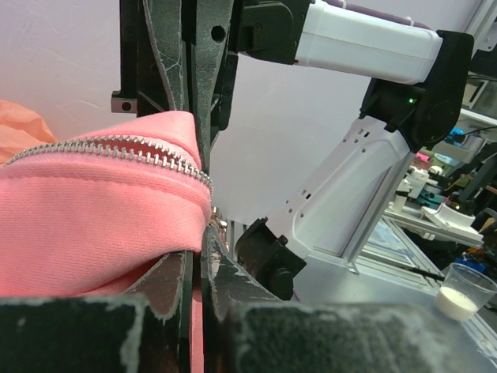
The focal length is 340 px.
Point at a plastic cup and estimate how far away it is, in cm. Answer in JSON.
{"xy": [467, 288], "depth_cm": 67.8}
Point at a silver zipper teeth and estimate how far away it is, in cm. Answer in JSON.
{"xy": [123, 150], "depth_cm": 11.5}
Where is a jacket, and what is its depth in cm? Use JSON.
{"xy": [21, 230], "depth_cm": 11.0}
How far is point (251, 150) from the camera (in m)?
0.737
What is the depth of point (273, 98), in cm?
69.2
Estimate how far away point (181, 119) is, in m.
0.152
